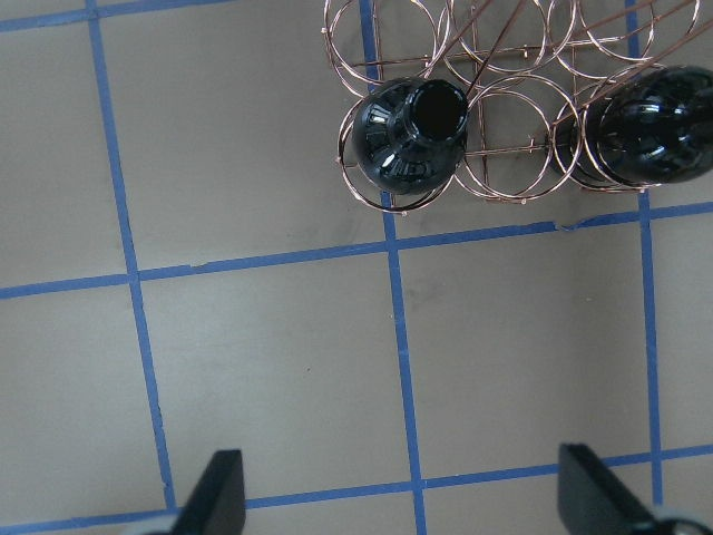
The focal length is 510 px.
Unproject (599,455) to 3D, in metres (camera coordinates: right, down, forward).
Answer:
(0.232, 0.187, 0.503)

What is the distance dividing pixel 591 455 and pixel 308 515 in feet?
1.44

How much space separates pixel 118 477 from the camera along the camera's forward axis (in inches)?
19.87

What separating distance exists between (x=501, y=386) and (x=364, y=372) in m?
0.13

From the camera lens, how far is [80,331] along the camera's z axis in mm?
487

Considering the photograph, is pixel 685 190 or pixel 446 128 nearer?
pixel 446 128

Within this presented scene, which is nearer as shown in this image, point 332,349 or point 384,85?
point 384,85

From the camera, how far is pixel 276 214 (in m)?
0.47

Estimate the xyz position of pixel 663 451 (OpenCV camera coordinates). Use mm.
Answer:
(295, 184, 503)

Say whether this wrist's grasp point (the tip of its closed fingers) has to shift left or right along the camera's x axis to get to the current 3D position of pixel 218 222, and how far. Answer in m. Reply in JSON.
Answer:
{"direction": "left", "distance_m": 0.144}

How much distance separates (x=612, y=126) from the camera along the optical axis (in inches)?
13.20

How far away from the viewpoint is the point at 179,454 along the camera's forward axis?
502 millimetres

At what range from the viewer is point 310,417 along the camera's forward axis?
0.50m

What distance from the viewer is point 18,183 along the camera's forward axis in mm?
470

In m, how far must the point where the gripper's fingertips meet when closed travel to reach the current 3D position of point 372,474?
0.38

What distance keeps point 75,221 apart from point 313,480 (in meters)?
0.33

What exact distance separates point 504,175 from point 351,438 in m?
0.29

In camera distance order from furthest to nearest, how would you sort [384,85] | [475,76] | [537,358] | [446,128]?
1. [537,358]
2. [475,76]
3. [384,85]
4. [446,128]

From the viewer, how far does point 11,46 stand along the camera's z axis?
455 mm

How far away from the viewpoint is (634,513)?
110 mm

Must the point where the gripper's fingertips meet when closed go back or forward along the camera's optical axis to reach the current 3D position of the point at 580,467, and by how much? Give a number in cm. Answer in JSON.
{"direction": "back", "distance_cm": 2.9}

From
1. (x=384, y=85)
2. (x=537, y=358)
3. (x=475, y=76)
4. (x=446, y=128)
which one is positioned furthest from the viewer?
(x=537, y=358)

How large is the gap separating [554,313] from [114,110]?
44.5cm

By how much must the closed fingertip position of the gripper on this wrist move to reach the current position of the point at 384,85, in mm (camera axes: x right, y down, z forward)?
(2, -169, 153)

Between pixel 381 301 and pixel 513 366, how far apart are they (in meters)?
0.14

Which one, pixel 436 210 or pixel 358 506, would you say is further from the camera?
pixel 358 506

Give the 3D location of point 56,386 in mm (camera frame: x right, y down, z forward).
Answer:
(-295, 117, 493)
